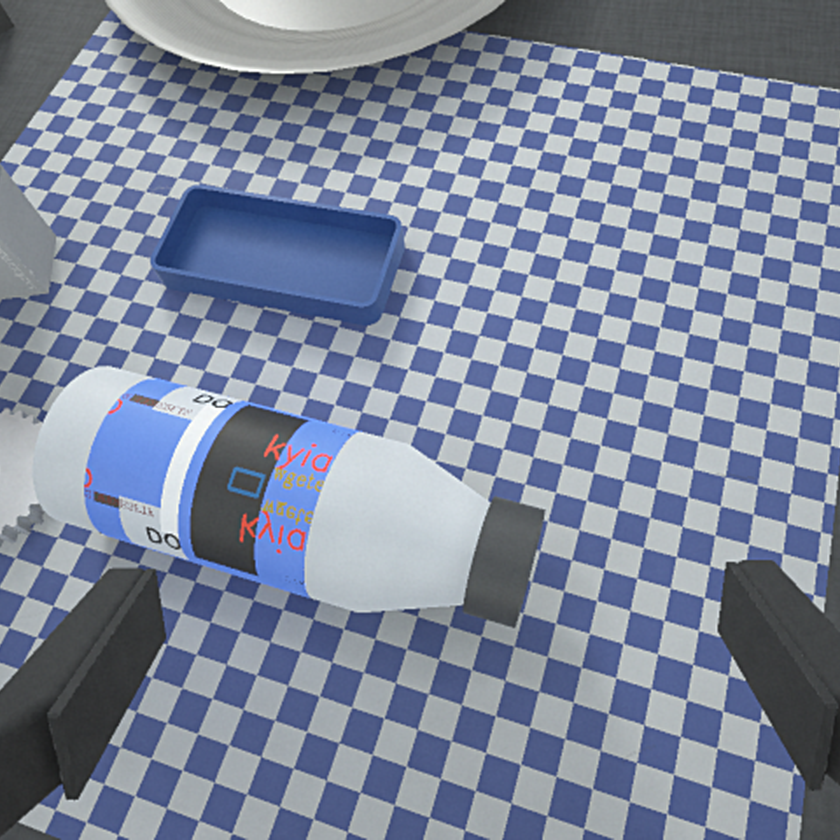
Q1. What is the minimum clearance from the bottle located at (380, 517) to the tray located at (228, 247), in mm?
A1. About 45 mm.

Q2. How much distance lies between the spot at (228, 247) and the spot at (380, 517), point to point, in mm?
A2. About 136 mm.

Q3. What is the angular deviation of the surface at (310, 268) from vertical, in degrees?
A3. About 90°.

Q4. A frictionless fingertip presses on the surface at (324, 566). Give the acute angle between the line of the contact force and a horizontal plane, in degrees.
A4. About 40°.

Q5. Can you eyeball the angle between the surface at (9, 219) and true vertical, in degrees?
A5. About 0°.

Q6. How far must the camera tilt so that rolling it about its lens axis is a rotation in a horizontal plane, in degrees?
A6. About 26°.

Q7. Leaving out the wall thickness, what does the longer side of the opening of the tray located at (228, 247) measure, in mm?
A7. About 76 mm.

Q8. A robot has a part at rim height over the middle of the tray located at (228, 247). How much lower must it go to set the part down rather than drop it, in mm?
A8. About 9 mm.

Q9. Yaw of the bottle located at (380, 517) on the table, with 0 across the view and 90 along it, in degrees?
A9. About 18°.

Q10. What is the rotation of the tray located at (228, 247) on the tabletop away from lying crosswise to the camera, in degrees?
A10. About 15°.

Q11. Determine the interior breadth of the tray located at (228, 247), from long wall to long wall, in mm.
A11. About 34 mm.

